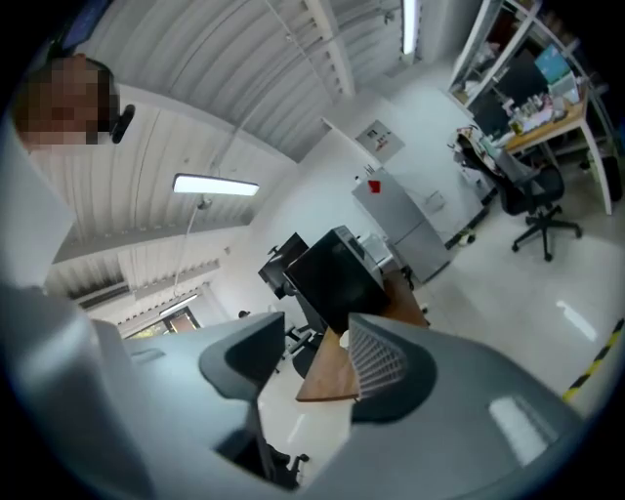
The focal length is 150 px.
Tell me whether the point at (x=433, y=242) is closer to the camera than the point at (x=226, y=197).
[A] Yes
[B] No
=> A
what is distance of the point at (x=348, y=195) to the camera
[A] 7.4 ft
[B] 12.4 ft
=> A
What is the depth value of the point at (x=431, y=208)?
[A] 5.5 ft
[B] 1.8 ft
[C] 3.2 ft
=> A
How far does the point at (x=296, y=302) lie from the point of view of this shot?
[A] 9.6 ft
[B] 16.4 ft
=> A
From where this photo was taken, how far away is the point at (x=188, y=207)?
[A] 3.5 ft
[B] 5.9 ft
=> B
What's the range from the camera to the point at (x=391, y=200)?
[A] 3.4 ft
[B] 7.8 ft
[C] 5.1 ft
[D] 11.9 ft
=> C
How far from the point at (x=226, y=197) is the point at (x=391, y=200)?
[A] 8.3 ft
[B] 13.5 ft
=> A
